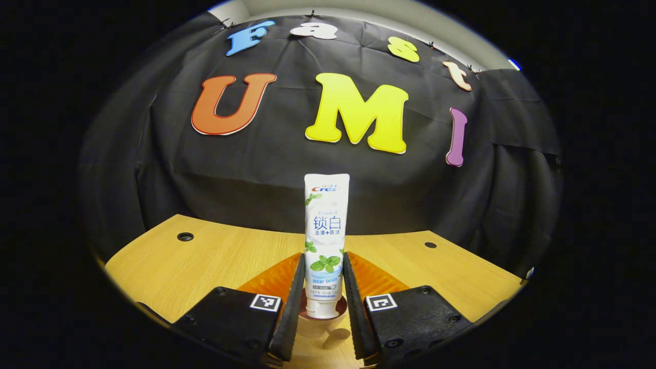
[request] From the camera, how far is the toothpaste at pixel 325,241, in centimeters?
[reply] 11.2 cm
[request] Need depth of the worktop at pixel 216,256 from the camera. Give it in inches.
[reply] 11.3 in
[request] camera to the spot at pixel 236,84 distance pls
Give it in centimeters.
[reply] 39.9 cm
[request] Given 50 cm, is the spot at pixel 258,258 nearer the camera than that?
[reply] Yes
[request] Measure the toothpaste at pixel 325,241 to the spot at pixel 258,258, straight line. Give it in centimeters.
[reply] 31.2 cm
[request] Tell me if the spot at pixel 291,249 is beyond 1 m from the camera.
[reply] No
